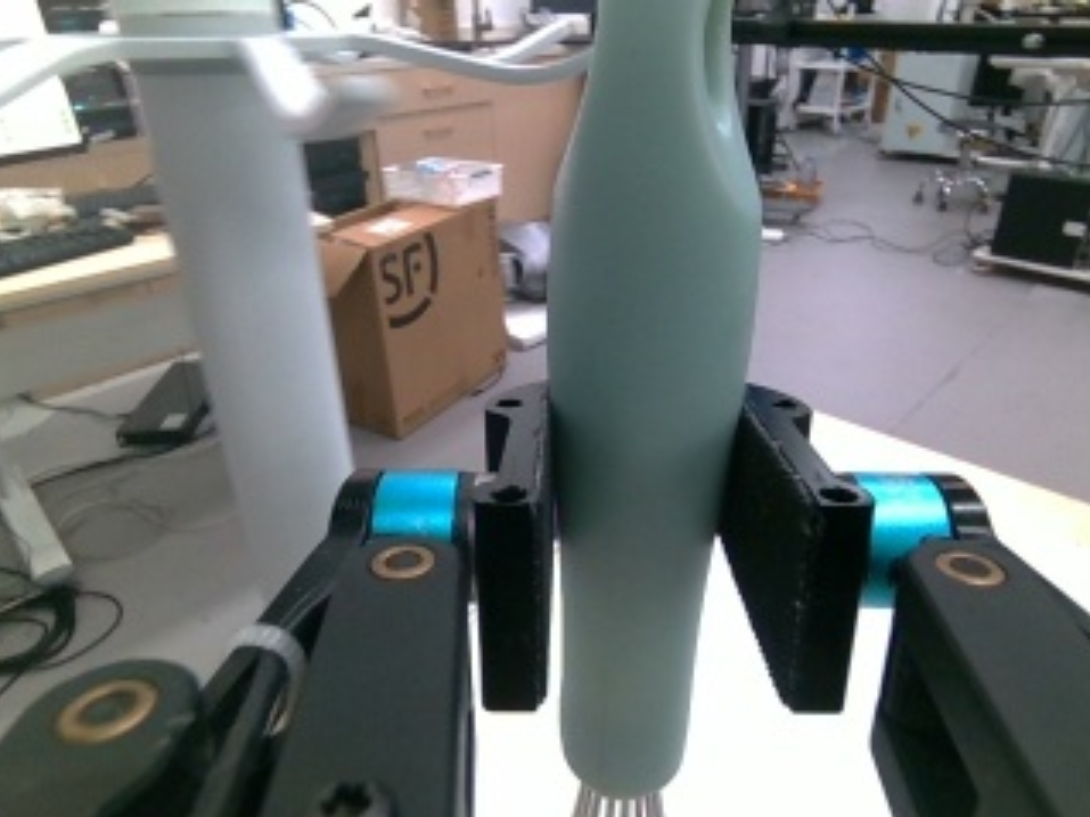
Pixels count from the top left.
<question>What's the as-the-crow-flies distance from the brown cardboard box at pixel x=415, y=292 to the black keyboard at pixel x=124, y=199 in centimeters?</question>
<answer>65.5 centimeters</answer>
